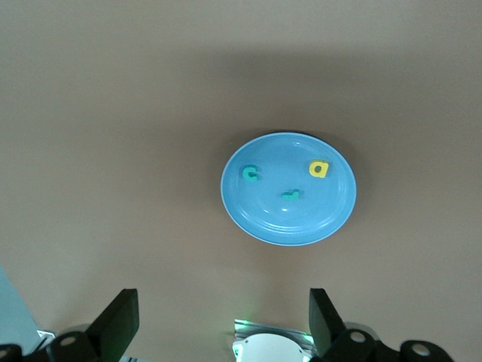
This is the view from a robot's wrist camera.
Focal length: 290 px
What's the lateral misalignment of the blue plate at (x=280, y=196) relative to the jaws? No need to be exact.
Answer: 0.07 m to the right.
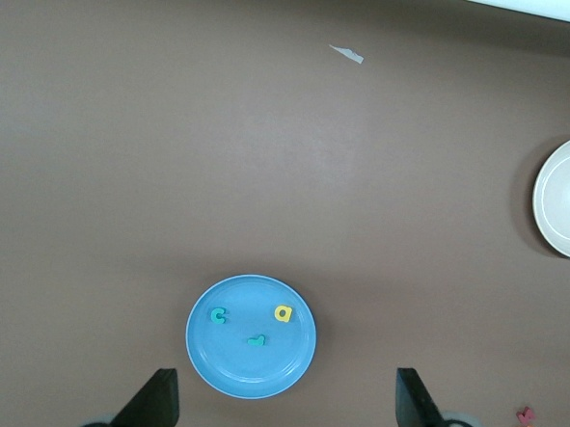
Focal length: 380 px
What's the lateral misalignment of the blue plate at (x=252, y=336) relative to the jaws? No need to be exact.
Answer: 0.08 m to the left.
